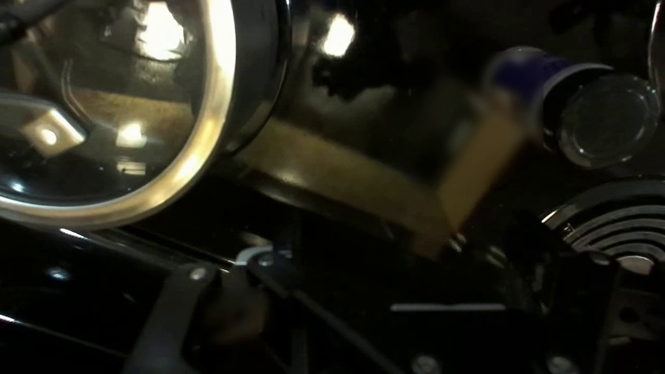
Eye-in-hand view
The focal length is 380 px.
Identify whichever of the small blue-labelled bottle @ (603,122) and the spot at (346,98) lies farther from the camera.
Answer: The spot at (346,98)
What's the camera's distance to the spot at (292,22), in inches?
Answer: 10.1 in
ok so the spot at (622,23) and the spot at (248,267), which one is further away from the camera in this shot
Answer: The spot at (622,23)
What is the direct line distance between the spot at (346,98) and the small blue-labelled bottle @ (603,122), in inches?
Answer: 6.3 in
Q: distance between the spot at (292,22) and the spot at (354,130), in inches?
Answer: 3.4 in
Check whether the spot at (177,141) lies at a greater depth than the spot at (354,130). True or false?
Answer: False
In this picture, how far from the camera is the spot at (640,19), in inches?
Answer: 9.8 in
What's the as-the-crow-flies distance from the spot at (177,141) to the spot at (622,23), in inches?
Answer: 11.5 in
